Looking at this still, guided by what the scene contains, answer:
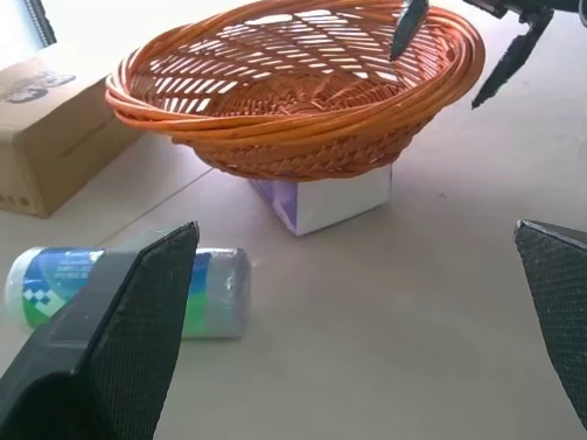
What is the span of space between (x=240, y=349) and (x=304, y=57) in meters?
0.277

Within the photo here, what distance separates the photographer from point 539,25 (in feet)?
1.030

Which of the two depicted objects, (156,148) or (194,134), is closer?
(194,134)

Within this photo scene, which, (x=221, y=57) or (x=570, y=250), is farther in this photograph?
(x=221, y=57)

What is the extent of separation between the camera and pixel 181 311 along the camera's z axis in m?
0.092

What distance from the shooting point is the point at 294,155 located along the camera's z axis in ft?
0.910

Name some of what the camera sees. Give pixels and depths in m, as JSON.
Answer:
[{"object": "purple-and-white pack", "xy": [322, 196], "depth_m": 0.341}]

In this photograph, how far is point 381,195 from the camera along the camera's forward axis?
371 millimetres

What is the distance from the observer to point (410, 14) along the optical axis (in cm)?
32.4

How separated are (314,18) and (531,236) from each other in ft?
1.226

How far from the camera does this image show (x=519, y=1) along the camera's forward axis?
0.303m

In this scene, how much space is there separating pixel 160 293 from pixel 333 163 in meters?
0.220

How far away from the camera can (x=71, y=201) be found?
434 mm

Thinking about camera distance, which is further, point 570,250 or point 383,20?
point 383,20

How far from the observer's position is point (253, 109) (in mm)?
413

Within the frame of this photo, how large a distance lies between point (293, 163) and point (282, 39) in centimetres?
19.2

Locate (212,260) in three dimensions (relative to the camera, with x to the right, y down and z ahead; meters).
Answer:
(-0.047, 0.024, 0.276)

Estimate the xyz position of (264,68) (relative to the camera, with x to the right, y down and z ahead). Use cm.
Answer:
(-2.7, -14.2, 42.9)
